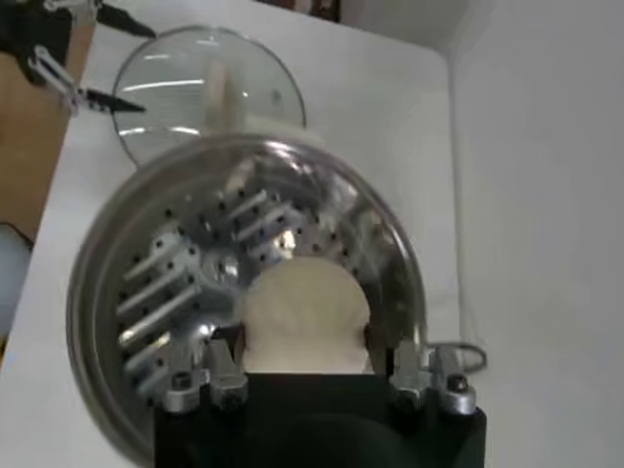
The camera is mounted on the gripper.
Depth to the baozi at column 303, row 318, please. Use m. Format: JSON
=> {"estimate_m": 0.222}
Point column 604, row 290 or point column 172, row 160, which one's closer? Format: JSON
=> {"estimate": "point column 172, row 160"}
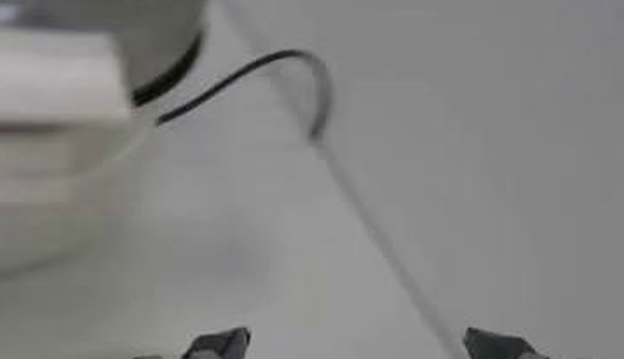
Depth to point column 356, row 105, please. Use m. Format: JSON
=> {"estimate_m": 0.610}
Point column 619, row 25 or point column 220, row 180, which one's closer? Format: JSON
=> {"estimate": "point column 619, row 25"}
